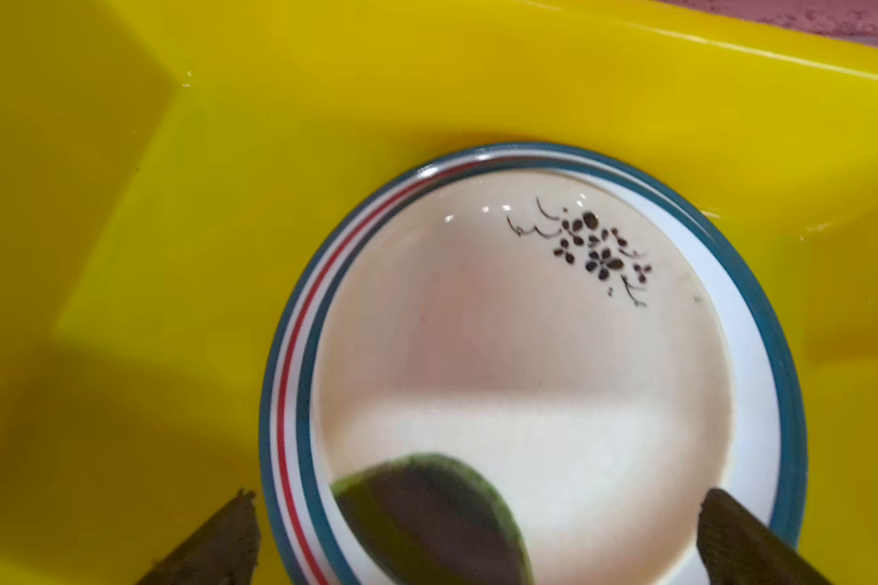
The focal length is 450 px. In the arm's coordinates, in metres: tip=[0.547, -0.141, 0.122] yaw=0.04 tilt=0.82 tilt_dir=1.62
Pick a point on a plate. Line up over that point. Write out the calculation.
Plate: at (536, 383)
Going straight down, the gripper lands at: (478, 485)
Gap right in the image ≈ 0.024 m
Gap up in the image ≈ 0.035 m
Image right, in the arm's axes = (cos(yaw), sin(yaw)) = (cos(0.04), sin(0.04)) = (0.999, 0.040)
Image up, in the arm's axes = (-sin(yaw), cos(yaw)) = (-0.040, 0.999)
Move = gap right × image right + gap up × image up = 0.024 × (0.999, 0.040) + 0.035 × (-0.040, 0.999) = (0.023, 0.036) m
Goal = tip + move = (0.547, -0.141) + (0.023, 0.036) = (0.570, -0.105) m
Distance to move = √(0.023² + 0.036²) = 0.043 m
Lined up before the move (within 0.02 m)? 0.043 ≥ 0.02, so no
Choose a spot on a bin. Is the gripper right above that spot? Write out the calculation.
Bin: at (466, 59)
Going straight down, the gripper lands at: (478, 485)
Gap right in the image ≈ -0.002 m
Gap up in the image ≈ 0.145 m
Image right, in the arm's axes = (cos(yaw), sin(yaw)) = (cos(0.04), sin(0.04)) = (0.999, 0.040)
Image up, in the arm's axes = (-sin(yaw), cos(yaw)) = (-0.040, 0.999)
Move = gap right × image right + gap up × image up = -0.002 × (0.999, 0.040) + 0.145 × (-0.040, 0.999) = (-0.008, 0.145) m
Goal = tip + move = (0.547, -0.141) + (-0.008, 0.145) = (0.539, 0.004) m
Distance to move = √((-0.008)² + 0.145²) = 0.145 m
Lined up (within 0.02 m)? 0.145 ≥ 0.02, so no
